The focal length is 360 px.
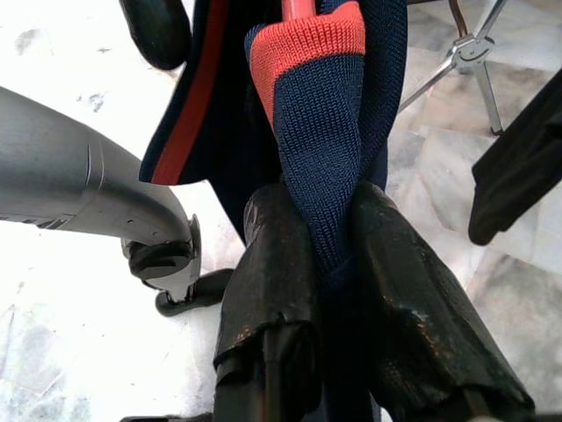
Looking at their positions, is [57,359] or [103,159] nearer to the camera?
[103,159]

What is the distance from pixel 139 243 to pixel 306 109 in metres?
0.38

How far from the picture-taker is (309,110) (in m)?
0.07

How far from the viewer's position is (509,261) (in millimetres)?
804

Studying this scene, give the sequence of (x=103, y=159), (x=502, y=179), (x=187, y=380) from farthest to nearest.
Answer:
(x=187, y=380), (x=502, y=179), (x=103, y=159)

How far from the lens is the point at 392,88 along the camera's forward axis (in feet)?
0.29

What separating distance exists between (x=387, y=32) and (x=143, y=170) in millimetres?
97

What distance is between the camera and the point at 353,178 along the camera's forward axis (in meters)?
0.07

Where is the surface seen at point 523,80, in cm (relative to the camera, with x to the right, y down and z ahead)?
(70.3, -36.6, 103.0)

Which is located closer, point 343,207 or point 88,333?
point 343,207

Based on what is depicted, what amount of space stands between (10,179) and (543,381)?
907 mm

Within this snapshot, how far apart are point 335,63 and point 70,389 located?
905mm

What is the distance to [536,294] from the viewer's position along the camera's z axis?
770 mm

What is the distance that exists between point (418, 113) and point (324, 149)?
1.03 meters

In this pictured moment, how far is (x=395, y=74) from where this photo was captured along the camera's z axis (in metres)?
0.09

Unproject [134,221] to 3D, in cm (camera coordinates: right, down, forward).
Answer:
(-14.3, 1.6, 34.0)

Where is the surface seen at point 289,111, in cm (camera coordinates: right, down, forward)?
(0.1, -1.9, 7.2)

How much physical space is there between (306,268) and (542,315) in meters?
0.91

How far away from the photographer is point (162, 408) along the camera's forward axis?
699 mm

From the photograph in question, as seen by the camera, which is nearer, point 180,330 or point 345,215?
point 345,215

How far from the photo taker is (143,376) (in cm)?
73.2

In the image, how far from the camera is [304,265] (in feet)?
0.20

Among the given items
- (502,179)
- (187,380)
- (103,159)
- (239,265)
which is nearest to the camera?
(239,265)
